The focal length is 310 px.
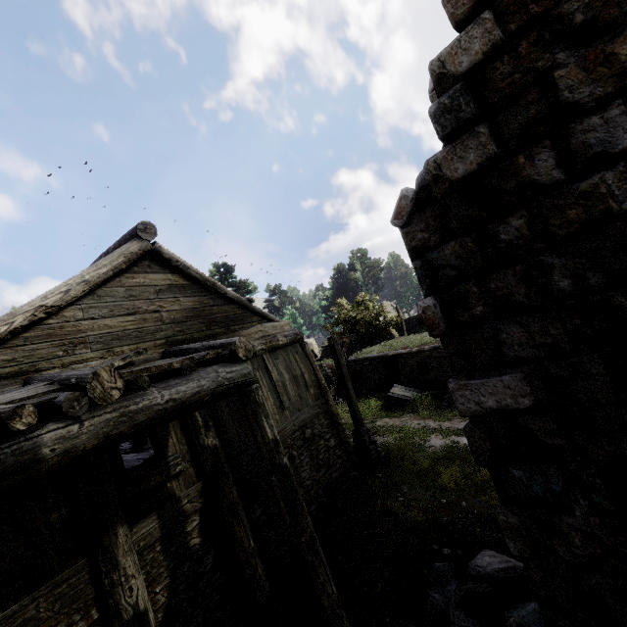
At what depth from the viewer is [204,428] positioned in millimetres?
6602

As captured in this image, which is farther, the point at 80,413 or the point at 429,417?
the point at 429,417

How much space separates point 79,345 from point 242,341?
9.76 ft

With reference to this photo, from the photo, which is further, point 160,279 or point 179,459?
point 160,279

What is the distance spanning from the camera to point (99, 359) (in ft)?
19.5

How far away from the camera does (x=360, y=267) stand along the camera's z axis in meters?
50.7

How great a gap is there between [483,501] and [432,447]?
3.55 metres

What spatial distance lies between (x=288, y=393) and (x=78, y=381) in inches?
241

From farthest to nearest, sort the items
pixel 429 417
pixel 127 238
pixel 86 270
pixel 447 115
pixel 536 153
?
pixel 429 417 > pixel 127 238 > pixel 86 270 > pixel 447 115 > pixel 536 153

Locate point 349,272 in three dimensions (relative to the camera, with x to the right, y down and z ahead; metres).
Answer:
(5.88, -6.68, 51.53)

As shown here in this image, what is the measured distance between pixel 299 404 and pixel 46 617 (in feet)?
20.9

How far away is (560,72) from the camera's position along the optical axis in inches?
92.0

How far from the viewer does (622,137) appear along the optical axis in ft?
7.04

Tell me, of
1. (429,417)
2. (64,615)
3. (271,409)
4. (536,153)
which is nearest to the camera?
(536,153)

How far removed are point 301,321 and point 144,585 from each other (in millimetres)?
51947

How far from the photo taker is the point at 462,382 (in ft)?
9.88

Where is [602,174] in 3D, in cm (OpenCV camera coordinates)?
(206, -99, 223)

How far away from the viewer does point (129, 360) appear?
574 cm

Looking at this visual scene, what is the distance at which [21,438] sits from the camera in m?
3.09

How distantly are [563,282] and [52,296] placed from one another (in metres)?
7.14

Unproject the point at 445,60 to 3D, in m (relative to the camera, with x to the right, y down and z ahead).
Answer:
(1.18, -2.28, 2.82)

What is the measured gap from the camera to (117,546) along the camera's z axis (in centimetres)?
477
